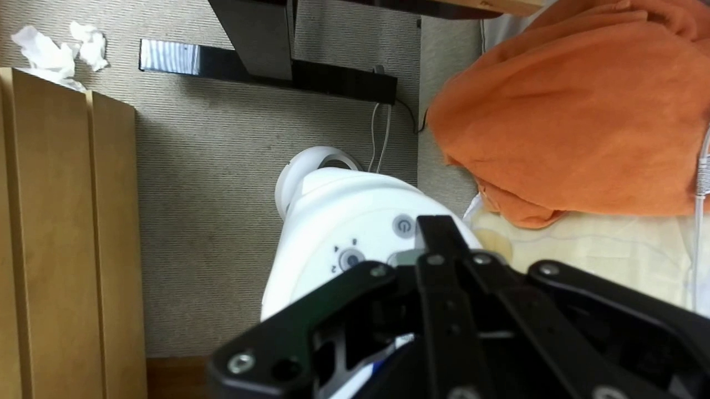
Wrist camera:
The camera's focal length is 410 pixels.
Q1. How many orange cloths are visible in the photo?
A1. One

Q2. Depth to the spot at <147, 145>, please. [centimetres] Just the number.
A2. 108.2

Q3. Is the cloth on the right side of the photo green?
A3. No

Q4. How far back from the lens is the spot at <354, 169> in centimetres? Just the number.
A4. 109.8

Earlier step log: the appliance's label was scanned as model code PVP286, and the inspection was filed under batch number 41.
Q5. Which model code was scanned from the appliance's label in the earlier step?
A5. The model code scanned from the label was PVP286.

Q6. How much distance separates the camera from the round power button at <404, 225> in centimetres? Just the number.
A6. 20.4

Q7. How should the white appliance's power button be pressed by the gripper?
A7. Press it gently with a closed fingertip so that the appliance is not tipped or damaged.

